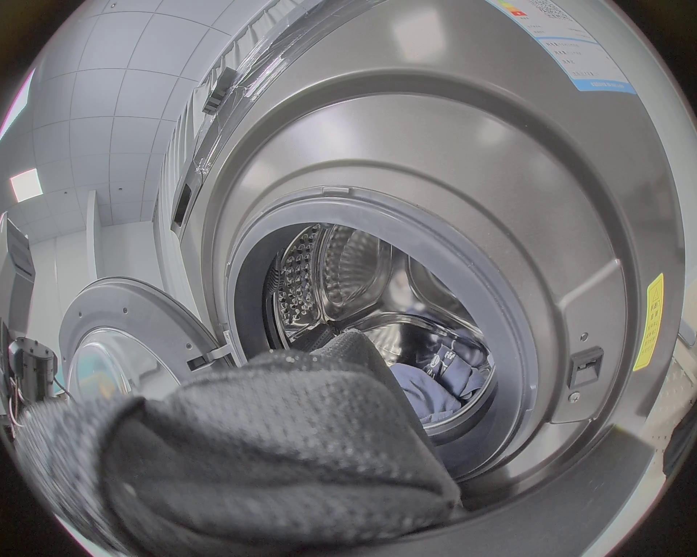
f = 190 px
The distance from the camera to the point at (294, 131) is 11.0cm.
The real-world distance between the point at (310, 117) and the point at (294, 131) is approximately 1.7cm.
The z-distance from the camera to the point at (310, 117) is 10.1cm.
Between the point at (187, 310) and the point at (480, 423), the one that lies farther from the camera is the point at (187, 310).
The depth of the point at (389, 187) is 9.2cm.
